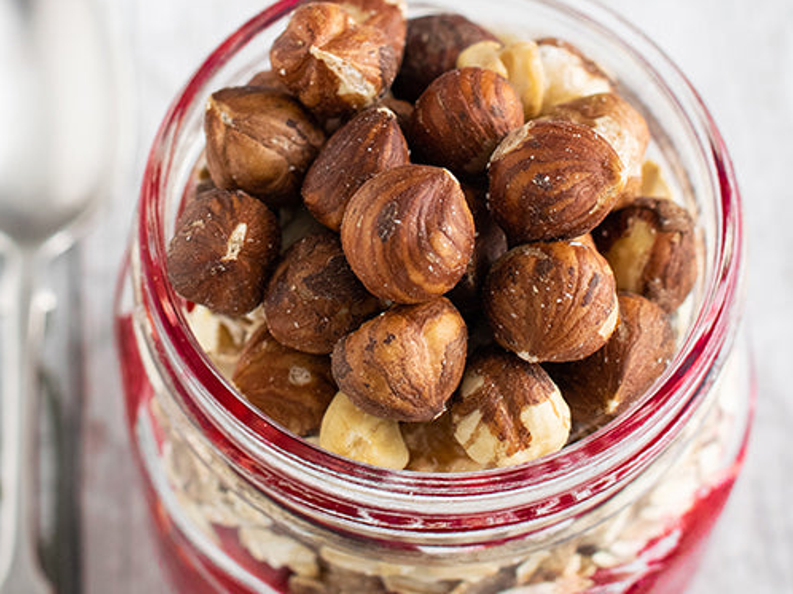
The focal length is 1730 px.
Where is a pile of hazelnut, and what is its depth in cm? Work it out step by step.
Pixel: (435, 238)
Endpoints: (206, 118), (664, 362)
Span in the image = √((664 − 206)² + (362 − 118)²) = 519 px
Actual span ≈ 6.1 cm
Distance from the camera = focal length × actual span / span in the image = 1730 × 6.1 / 519 = 20.3 cm
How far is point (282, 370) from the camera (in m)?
0.21
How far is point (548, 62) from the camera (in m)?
0.22
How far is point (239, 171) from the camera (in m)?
0.21
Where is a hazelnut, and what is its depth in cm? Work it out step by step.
Pixel: (618, 363)
Endpoints: (572, 419), (663, 309)
Span in the image = √((663 − 572)² + (419 − 309)²) = 143 px
Actual span ≈ 1.7 cm
Distance from the camera = focal length × actual span / span in the image = 1730 × 1.7 / 143 = 20.6 cm
